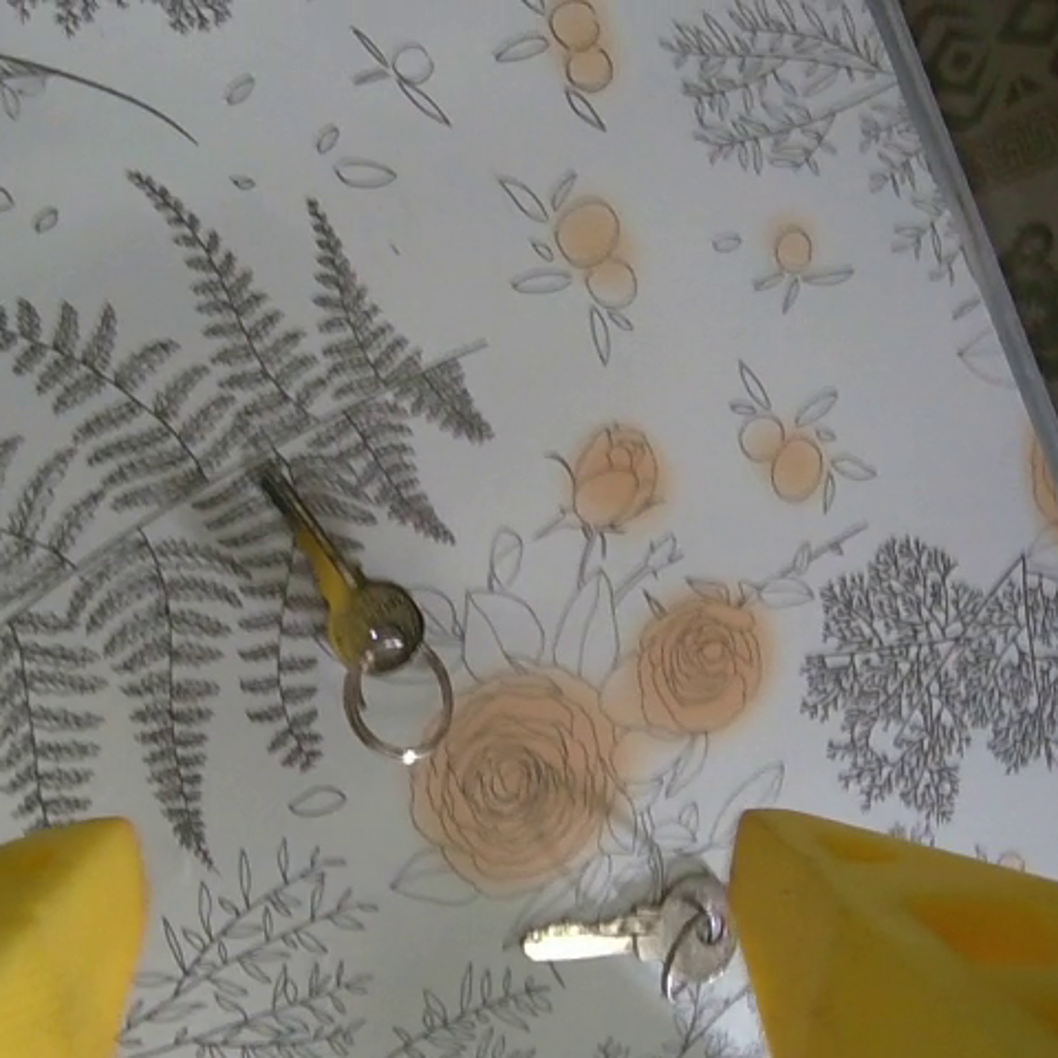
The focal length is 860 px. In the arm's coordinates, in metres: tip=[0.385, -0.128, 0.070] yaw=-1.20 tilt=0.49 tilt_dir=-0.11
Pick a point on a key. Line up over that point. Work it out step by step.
Key: at (682, 931)
Going straight down, the gripper lands at: (355, 736)
Offset right in the picture ≈ 0.064 m
Offset up in the picture ≈ -0.043 m
Picture right, in the arm's axes = (cos(yaw), sin(yaw)) = (cos(-1.20), sin(-1.20)) = (0.362, -0.932)
Picture up, in the arm's axes = (-sin(yaw), cos(yaw)) = (0.932, 0.362)
Move = offset right × picture right + offset up × picture up = 0.064 × (0.362, -0.932) + (-0.043) × (0.932, 0.362) = (-0.017, -0.075) m
New position = tip + move = (0.385, -0.128) + (-0.017, -0.075) = (0.368, -0.203) m
Distance to move = √((-0.017)² + (-0.075)²) = 0.077 m
Lined up before the move (within 0.02 m)? 0.077 ≥ 0.02, so no
